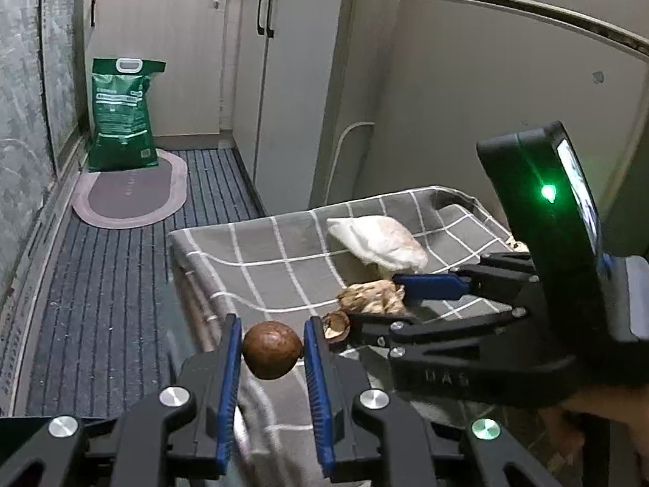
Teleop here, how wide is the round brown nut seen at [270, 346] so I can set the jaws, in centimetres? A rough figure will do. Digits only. 2
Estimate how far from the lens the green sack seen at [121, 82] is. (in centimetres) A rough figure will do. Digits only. 120
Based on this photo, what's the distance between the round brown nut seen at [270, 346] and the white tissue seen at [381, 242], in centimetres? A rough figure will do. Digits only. 15
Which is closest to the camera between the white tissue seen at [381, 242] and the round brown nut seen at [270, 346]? round brown nut
